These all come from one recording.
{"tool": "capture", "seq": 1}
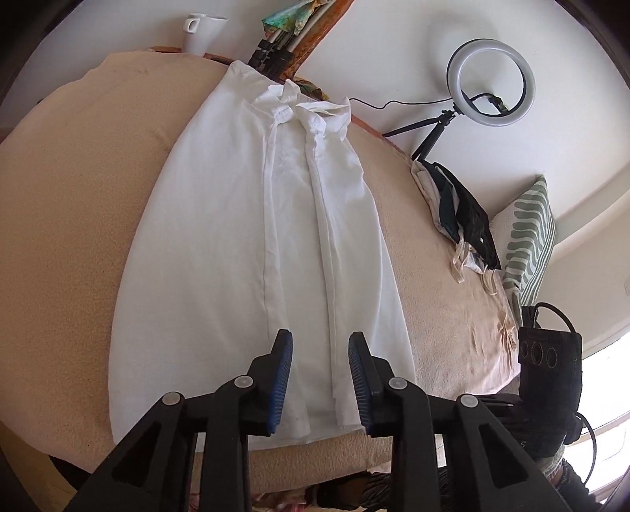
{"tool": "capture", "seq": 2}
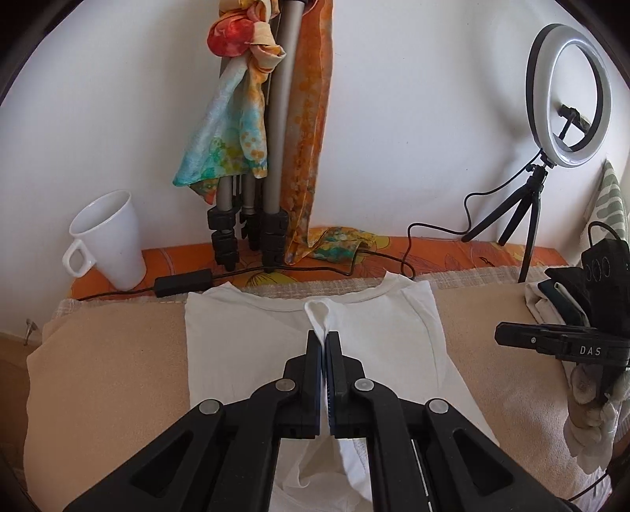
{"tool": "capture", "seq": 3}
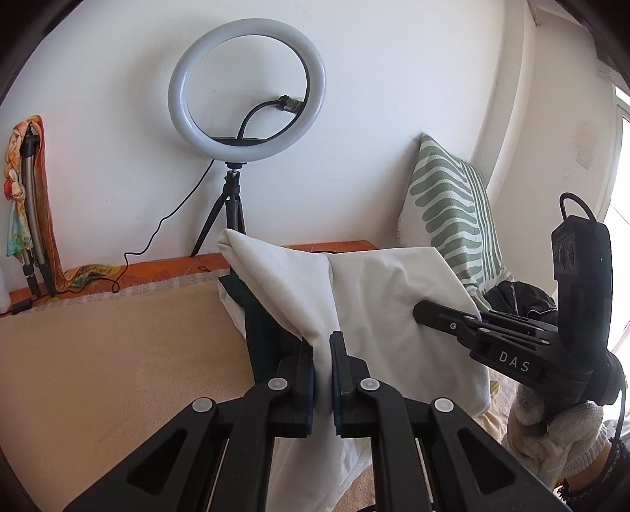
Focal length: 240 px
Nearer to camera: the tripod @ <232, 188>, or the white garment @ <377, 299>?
the white garment
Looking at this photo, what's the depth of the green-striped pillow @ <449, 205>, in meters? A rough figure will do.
0.63 meters
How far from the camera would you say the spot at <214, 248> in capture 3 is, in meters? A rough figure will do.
0.50 meters
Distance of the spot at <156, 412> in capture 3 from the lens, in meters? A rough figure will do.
0.20 meters
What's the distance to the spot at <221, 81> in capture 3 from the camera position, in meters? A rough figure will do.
0.30 meters
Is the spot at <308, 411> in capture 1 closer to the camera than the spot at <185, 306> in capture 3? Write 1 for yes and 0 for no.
1
